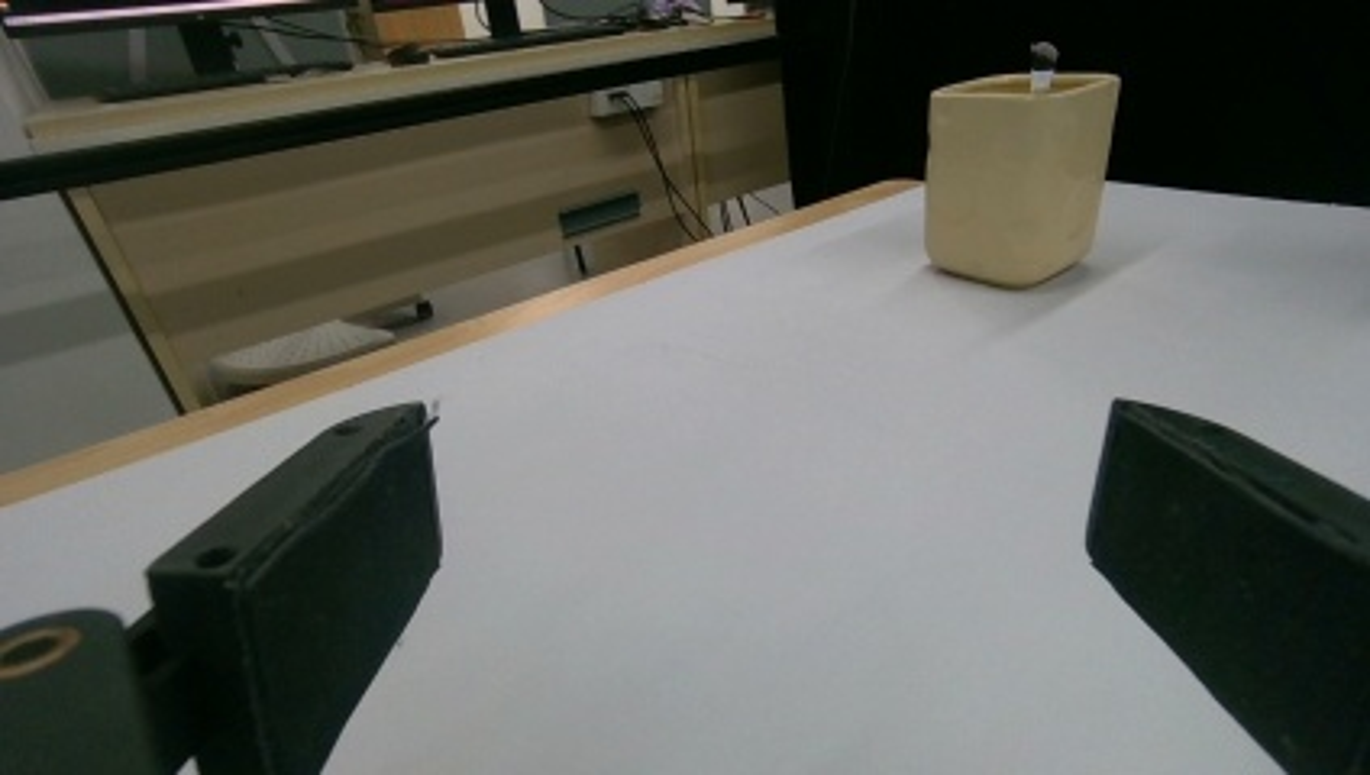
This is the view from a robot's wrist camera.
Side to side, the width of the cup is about 0.099 m.
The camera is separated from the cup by 0.381 m.
